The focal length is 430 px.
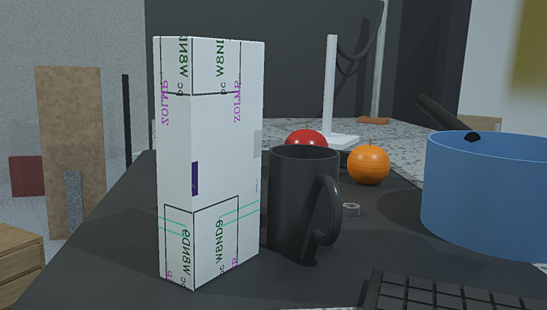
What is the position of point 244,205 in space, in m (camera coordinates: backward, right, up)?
(-0.361, -0.025, -0.043)

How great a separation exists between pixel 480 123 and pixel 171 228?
7.637 feet

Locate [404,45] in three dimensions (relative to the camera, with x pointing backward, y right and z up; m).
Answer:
(-1.626, 0.502, 0.418)

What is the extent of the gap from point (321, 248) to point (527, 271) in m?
0.181

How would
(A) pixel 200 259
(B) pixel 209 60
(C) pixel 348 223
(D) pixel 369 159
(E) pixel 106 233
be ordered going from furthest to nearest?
(D) pixel 369 159, (C) pixel 348 223, (E) pixel 106 233, (A) pixel 200 259, (B) pixel 209 60

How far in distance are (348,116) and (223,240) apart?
1.029m

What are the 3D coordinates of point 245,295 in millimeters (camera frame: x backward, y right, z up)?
(-322, -21, -106)

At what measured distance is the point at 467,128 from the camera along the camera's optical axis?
539mm

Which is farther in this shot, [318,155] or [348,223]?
[348,223]

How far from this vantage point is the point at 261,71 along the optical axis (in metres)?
0.351

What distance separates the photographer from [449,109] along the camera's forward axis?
4.750ft

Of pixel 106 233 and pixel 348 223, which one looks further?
pixel 348 223

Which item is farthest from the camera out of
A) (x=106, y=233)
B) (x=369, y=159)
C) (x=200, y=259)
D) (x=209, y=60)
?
(x=369, y=159)

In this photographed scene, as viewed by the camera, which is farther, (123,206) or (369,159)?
(369,159)

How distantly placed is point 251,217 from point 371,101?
0.914 meters

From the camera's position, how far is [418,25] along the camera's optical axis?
154.0cm

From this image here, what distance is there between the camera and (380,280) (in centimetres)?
32.3

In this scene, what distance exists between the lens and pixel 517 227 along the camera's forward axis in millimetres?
387

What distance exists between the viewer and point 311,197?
373 millimetres

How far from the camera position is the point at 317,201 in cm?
37.6

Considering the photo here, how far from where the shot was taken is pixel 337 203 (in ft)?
1.124

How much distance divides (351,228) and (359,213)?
4.7cm

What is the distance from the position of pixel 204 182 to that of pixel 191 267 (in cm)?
6.5
